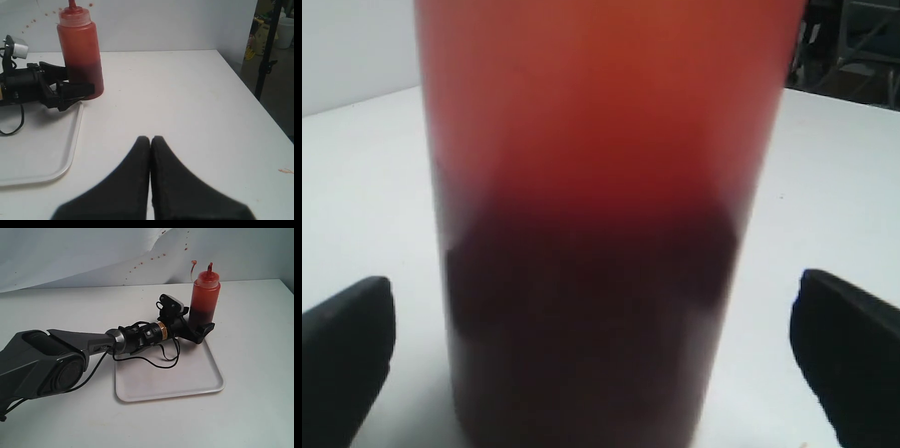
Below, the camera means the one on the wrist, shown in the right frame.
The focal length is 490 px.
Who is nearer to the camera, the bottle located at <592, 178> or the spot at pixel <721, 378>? the bottle located at <592, 178>
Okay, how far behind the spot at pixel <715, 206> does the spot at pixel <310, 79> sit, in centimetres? around 19.7 cm
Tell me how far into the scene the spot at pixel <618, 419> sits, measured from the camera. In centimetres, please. around 10.5 cm
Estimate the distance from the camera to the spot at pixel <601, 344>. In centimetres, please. around 9.2 cm
